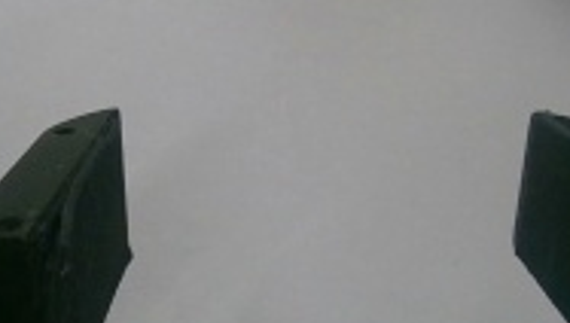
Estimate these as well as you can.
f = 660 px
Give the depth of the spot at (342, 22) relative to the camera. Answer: About 0.27 m
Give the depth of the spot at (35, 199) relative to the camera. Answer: About 0.08 m
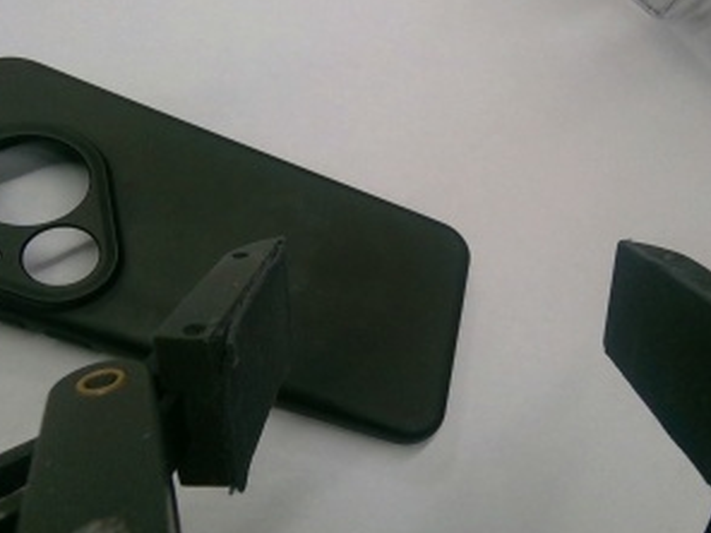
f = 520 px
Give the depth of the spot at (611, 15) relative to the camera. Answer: About 0.30 m
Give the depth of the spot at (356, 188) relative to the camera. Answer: About 0.19 m
